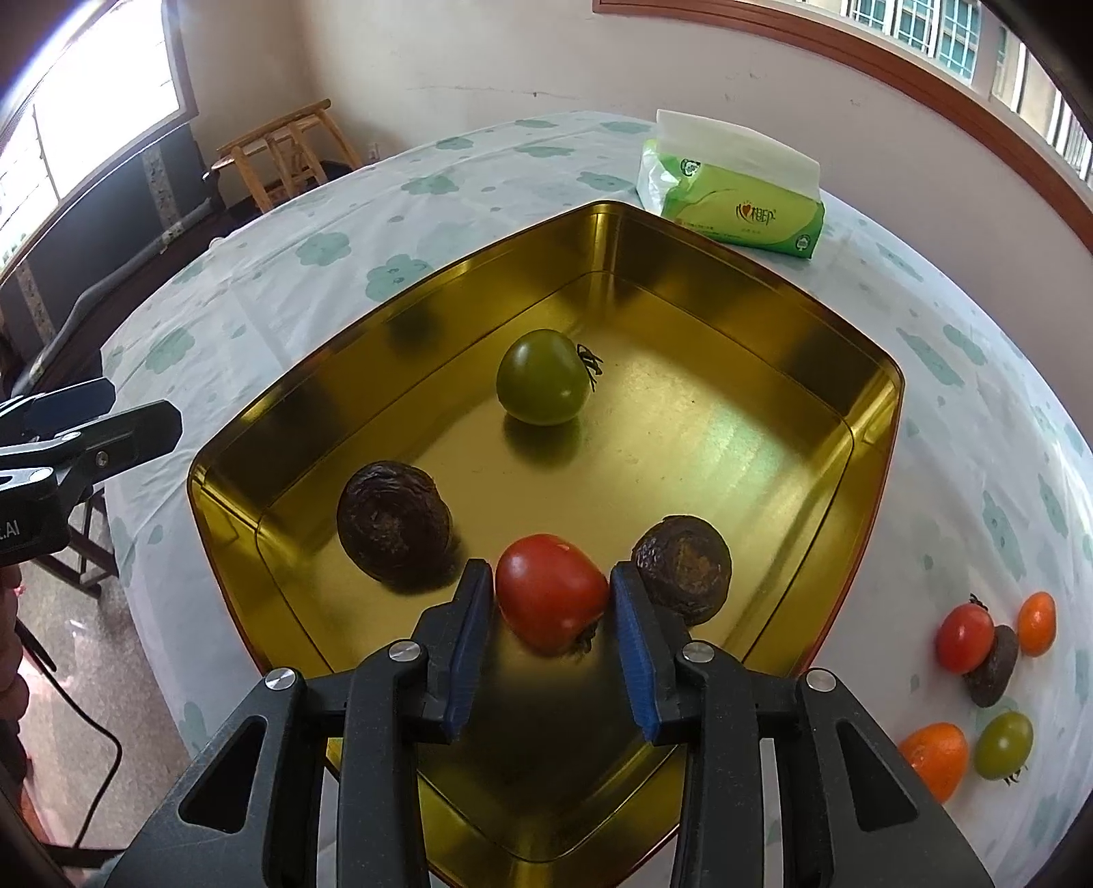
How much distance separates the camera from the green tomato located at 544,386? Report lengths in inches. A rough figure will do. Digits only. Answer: 6
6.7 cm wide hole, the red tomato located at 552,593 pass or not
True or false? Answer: true
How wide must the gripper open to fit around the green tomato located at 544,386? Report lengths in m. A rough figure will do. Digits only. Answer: 0.03
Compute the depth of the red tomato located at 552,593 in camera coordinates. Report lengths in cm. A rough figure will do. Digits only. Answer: 10
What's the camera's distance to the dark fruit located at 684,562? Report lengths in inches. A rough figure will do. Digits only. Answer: 5
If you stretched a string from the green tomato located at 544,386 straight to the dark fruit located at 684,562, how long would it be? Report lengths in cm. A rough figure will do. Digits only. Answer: 8
